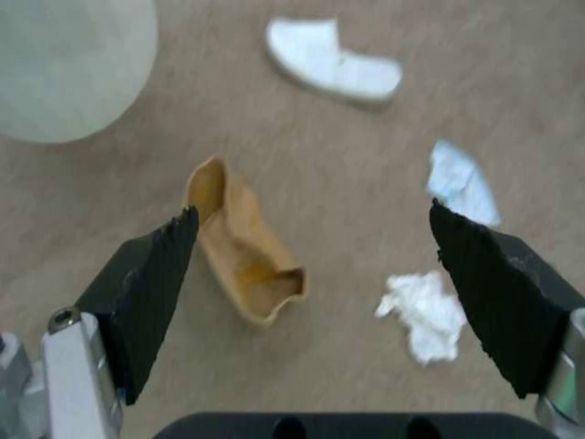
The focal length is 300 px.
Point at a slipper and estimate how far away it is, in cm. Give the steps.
Location: (305, 49)
Edge pixels: (267, 28), (398, 86)
Span in the image = sqrt((398 - 267)^2 + (86 - 28)^2) = 143 px
True span: about 24.9 cm
Depth = focal length * true span / span in the image = 300 * 24.9 / 143 = 52.2 cm
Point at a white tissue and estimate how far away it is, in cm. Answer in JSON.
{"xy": [433, 316], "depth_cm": 39.6}
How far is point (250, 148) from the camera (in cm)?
46.3
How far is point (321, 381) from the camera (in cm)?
36.4
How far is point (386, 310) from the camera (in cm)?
40.8
